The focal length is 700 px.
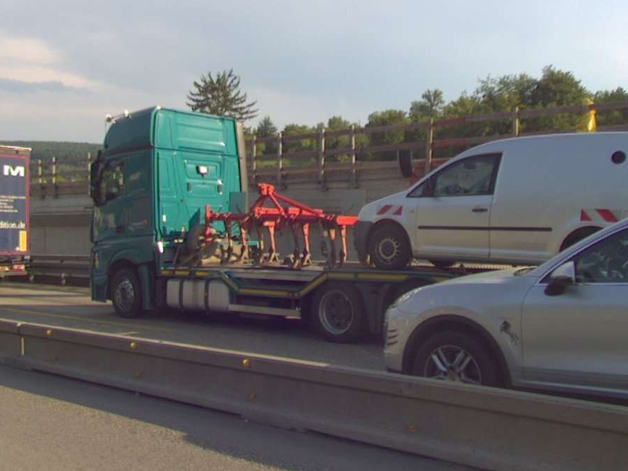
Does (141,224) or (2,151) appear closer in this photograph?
(141,224)

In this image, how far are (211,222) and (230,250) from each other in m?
0.61

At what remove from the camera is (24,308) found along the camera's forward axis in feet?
50.4

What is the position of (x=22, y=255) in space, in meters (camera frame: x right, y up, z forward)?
(-8.49, -0.58, 20.04)

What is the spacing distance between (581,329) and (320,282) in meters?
5.24

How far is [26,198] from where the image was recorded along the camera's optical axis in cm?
1988

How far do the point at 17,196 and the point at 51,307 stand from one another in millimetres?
5790

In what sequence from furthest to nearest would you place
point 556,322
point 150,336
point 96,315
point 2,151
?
point 2,151
point 96,315
point 150,336
point 556,322

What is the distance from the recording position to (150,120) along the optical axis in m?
12.4

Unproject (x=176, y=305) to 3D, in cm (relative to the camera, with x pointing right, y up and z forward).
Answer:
(-239, -116, 1202)

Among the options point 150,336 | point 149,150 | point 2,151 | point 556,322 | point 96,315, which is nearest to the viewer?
point 556,322

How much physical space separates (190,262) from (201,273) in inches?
31.6

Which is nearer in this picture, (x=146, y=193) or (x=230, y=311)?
(x=230, y=311)

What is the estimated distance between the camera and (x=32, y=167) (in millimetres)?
20170

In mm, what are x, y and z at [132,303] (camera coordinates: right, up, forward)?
(-3344, -1198, 12722)

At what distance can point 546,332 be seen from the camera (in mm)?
5084

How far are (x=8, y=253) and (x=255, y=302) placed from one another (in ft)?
38.4

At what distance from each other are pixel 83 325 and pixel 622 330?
9.47 meters

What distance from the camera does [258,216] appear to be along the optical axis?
38.4 ft

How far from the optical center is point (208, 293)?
11389 mm

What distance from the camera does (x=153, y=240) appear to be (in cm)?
1229

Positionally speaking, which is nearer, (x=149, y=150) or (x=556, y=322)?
(x=556, y=322)

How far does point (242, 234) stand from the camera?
13.1 meters
